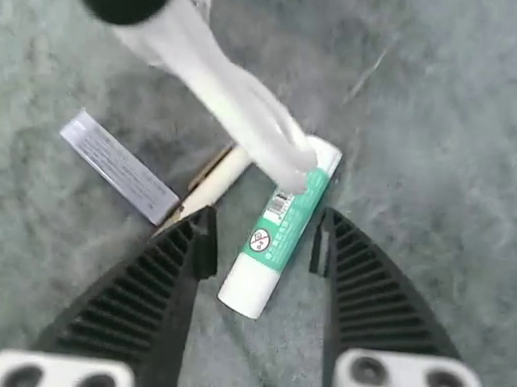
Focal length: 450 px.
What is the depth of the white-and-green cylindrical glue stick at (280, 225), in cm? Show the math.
True span ≈ 1.9 cm
Opposite edges: (261, 215), (301, 237)
Apparent span = √((301 - 261)² + (237 - 215)²) = 46 px
Distance = focal length × true span / apparent span = 450 × 1.9 / 46 = 18.6 cm
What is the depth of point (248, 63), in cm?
22.2
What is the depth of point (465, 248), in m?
0.20
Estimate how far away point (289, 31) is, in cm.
22.6
